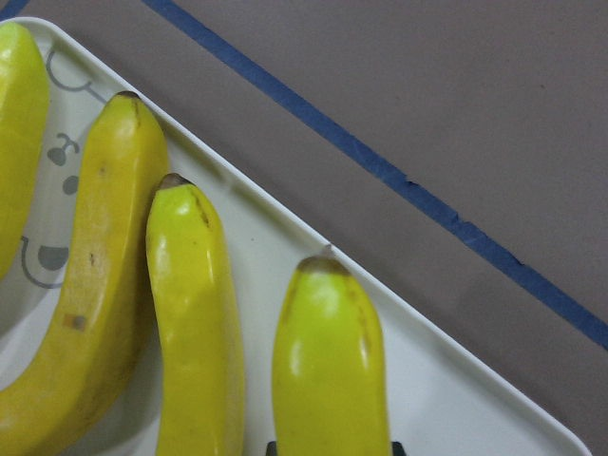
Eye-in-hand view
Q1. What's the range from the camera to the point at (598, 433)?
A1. The point at (598, 433) sits about 19.7 centimetres away.

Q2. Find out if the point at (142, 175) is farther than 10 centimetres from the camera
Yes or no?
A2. yes

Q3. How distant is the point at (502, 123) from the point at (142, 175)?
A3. I get 17.3 centimetres.

